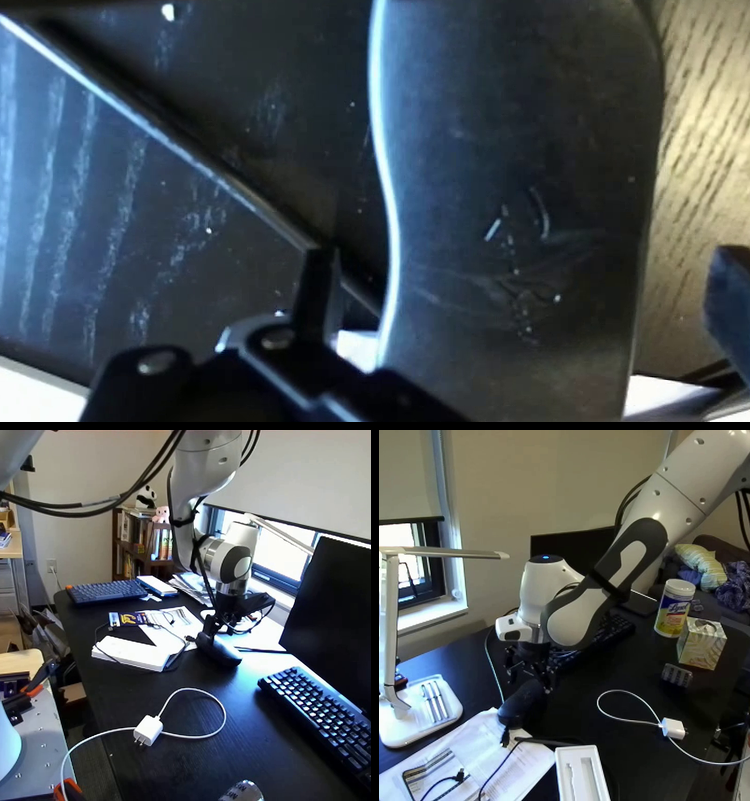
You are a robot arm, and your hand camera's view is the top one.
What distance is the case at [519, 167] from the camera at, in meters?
About 0.162 m.

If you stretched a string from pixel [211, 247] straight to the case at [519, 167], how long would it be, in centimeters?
About 11.4 cm.

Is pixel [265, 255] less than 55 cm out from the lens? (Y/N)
Y.

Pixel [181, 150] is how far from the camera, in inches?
About 8.3 in.

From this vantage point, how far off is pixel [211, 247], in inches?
About 9.0 in.

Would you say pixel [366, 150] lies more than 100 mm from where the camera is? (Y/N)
Y.

